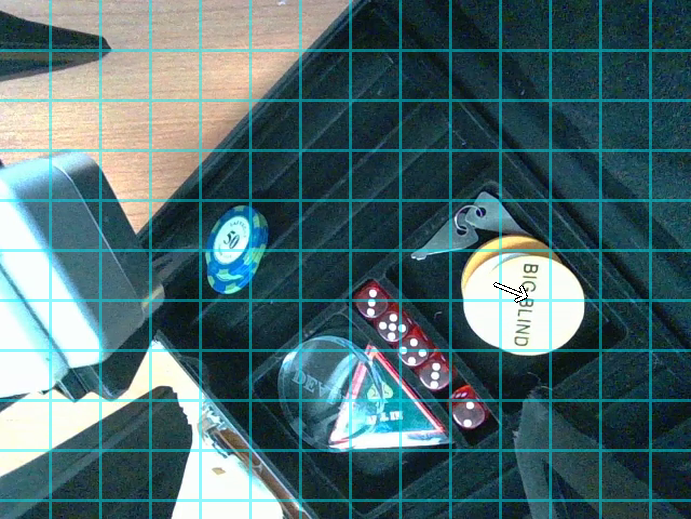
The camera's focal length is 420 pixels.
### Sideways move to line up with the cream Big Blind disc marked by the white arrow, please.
0.080 m right.

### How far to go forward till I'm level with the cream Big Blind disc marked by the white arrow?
Approx. 0.098 m.

